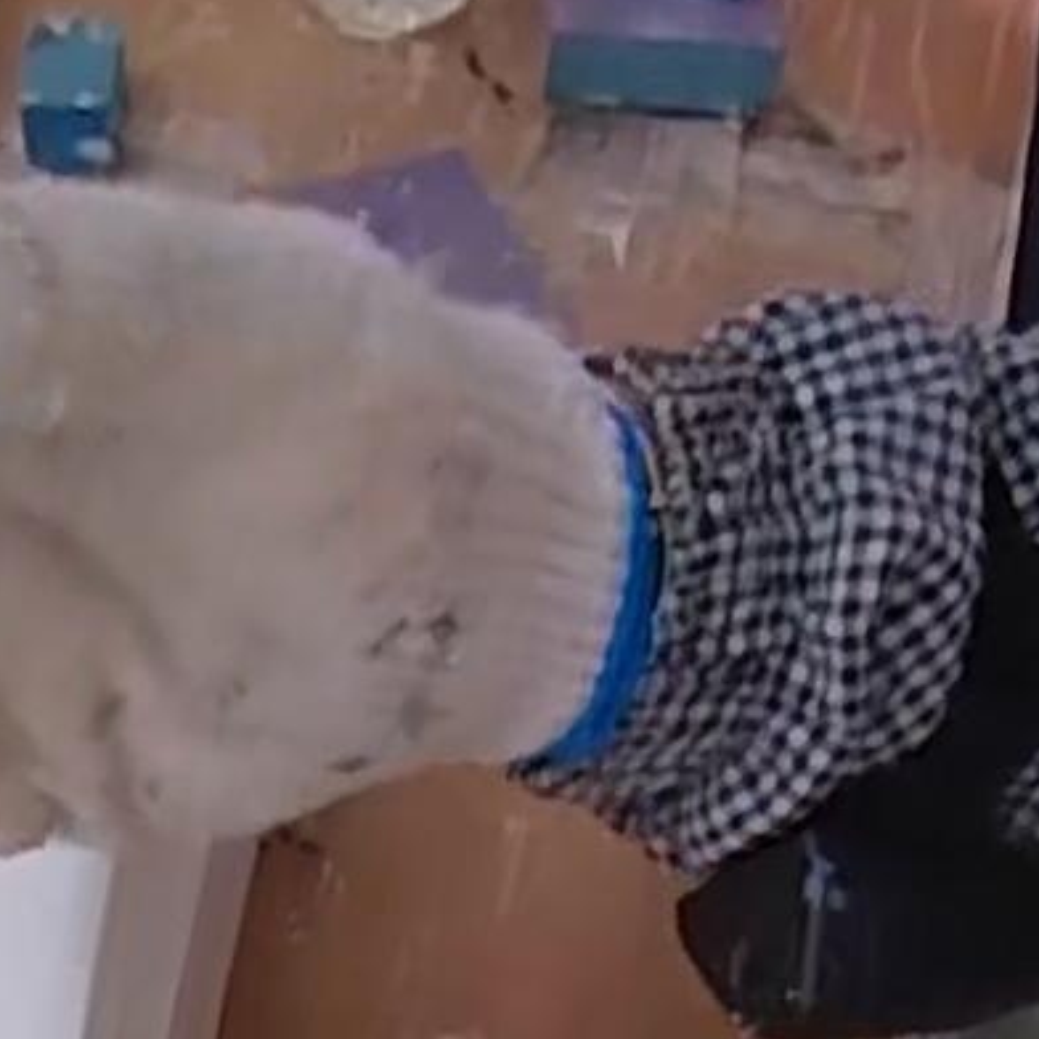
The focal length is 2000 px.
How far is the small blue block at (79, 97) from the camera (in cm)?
60.4
